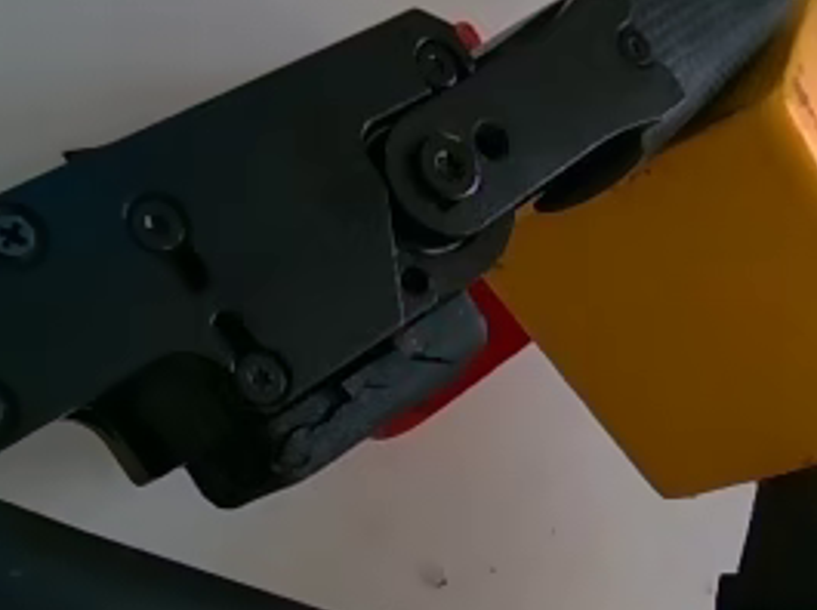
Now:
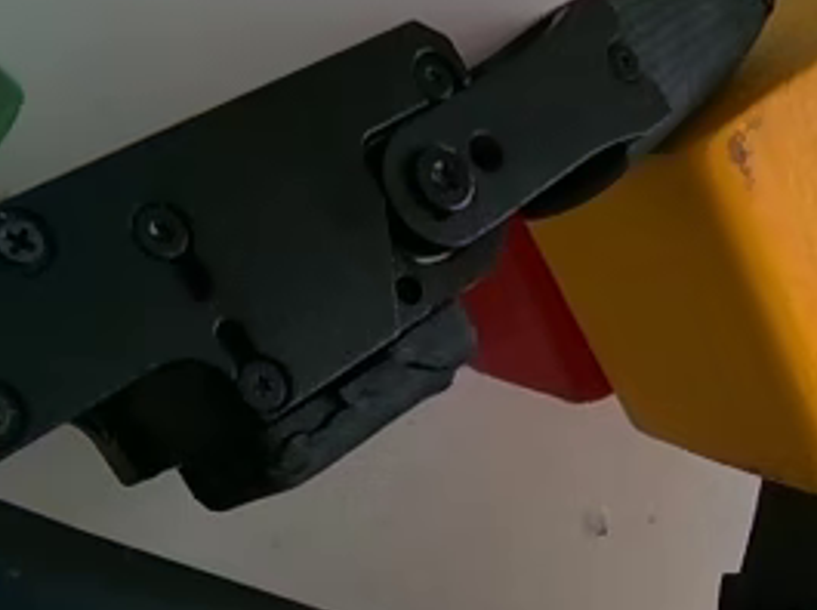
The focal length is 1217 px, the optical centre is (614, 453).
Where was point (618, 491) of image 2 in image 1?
[456, 544]
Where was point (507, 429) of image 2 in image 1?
[334, 488]
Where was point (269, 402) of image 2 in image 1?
on the gripper
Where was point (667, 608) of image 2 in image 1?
out of view
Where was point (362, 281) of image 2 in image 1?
on the gripper
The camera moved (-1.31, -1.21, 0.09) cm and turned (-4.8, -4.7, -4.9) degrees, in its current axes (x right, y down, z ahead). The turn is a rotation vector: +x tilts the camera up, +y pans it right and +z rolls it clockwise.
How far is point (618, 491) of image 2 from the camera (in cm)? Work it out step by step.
Same point in image 1: (456, 544)
Lens distortion: small
Corrected for the turn = (456, 544) rotated by (4.8, 4.7, 4.9) degrees = (554, 432)
Parallax in x = 554 - 618 = -64 px
Pixels from centre = 554 - 614 = -60 px
Depth = (focal length * move right - pixels from centre * move ahead) / parallax = (1217 * (-1.31) - (-60) * 0.09) / (-64) = (-1594.27 - (-5.4)) / (-64) = -1588.87 / (-64) = 24.8 cm
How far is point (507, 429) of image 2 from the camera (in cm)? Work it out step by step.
Same point in image 1: (334, 488)
Lens distortion: small
Corrected for the turn = (334, 488) rotated by (4.8, 4.7, 4.9) degrees = (439, 367)
Parallax in x = 439 - 507 = -68 px
Pixels from centre = 439 - 614 = -175 px
Depth = (focal length * move right - pixels from centre * move ahead) / parallax = (1217 * (-1.31) - (-175) * 0.09) / (-68) = (-1594.27 - (-15.75)) / (-68) = -1578.52 / (-68) = 23.2 cm
